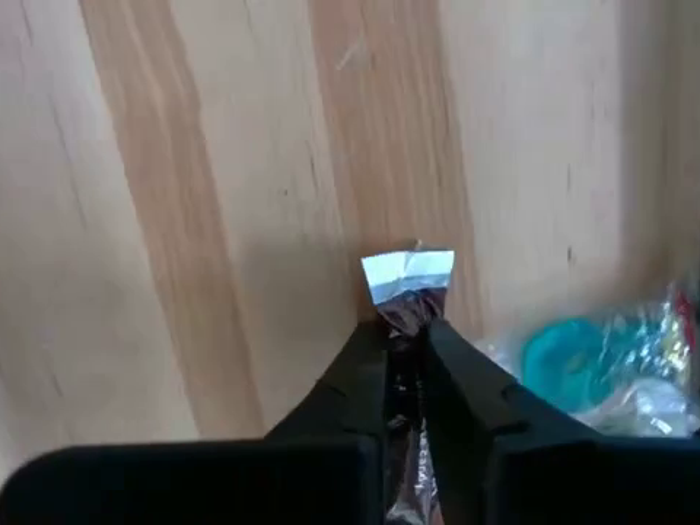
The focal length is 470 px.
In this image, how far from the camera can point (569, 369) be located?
4.58 inches

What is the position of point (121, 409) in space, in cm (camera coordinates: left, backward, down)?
(5.2, -11.0, 3.4)

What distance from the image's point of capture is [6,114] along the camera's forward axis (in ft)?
0.297

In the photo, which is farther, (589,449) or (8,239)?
(8,239)

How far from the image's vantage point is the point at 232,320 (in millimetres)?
107

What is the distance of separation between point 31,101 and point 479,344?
10.8 centimetres

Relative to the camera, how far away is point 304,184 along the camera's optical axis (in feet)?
0.329

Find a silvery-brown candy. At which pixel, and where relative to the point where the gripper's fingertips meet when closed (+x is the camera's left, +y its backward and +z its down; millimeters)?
(407, 280), offset (2, 8, -15)

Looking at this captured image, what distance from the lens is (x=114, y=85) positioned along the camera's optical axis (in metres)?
0.091

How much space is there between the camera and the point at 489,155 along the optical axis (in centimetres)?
10.3

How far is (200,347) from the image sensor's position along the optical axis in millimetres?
108

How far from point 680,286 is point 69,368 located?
0.485 feet

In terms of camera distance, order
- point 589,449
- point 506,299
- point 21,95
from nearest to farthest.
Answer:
point 589,449, point 21,95, point 506,299

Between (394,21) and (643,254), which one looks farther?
(643,254)

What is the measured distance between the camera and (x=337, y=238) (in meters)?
0.104

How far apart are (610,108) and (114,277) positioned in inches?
4.49

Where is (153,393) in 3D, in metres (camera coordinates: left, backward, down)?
(0.045, -0.109, 0.030)

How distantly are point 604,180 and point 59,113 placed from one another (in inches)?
4.57
